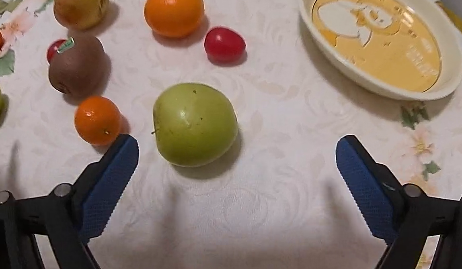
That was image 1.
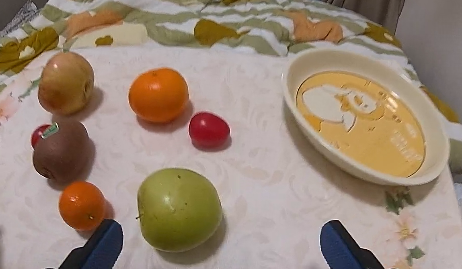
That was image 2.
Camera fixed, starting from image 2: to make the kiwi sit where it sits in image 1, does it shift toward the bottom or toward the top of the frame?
toward the top
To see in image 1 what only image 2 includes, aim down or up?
up
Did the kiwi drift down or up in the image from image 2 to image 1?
up
